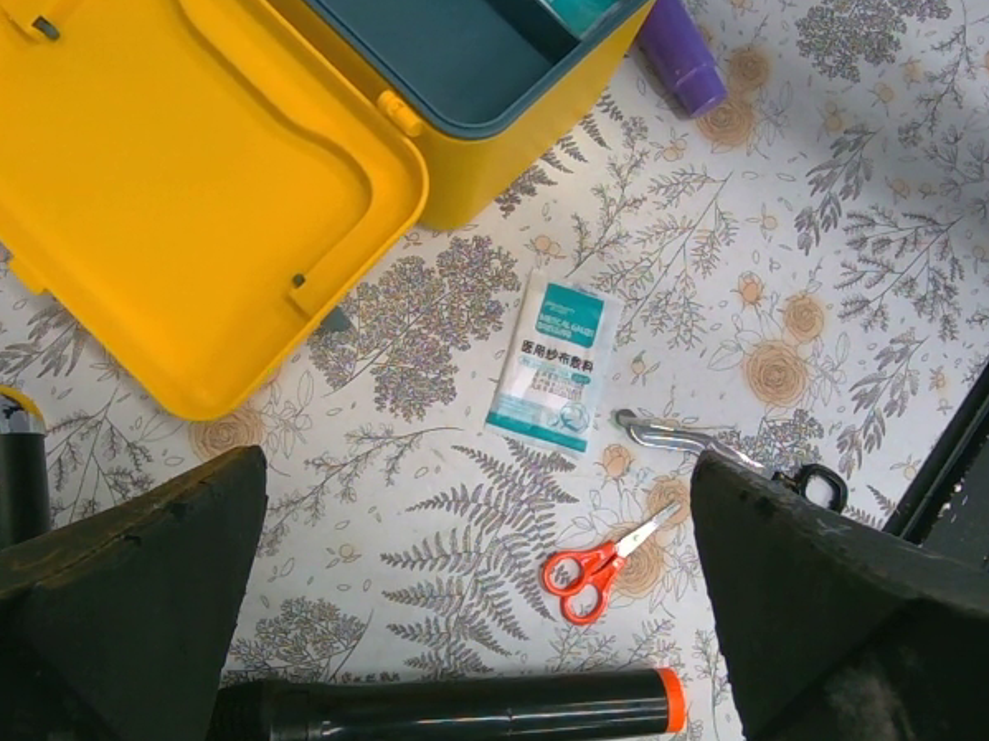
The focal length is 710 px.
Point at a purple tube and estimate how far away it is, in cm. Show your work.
Position in the image: (671, 37)
Edge pixels: (657, 70), (704, 40)
Span in the image = √((704 − 657)² + (70 − 40)²) = 56 px
True span ≈ 3.2 cm
Distance from the camera = focal length × true span / span in the image = 710 × 3.2 / 56 = 40.6 cm
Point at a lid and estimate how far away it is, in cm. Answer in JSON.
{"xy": [194, 185], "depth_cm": 32.7}
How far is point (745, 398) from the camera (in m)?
0.432
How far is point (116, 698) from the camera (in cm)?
9.1
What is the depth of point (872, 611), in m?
0.079
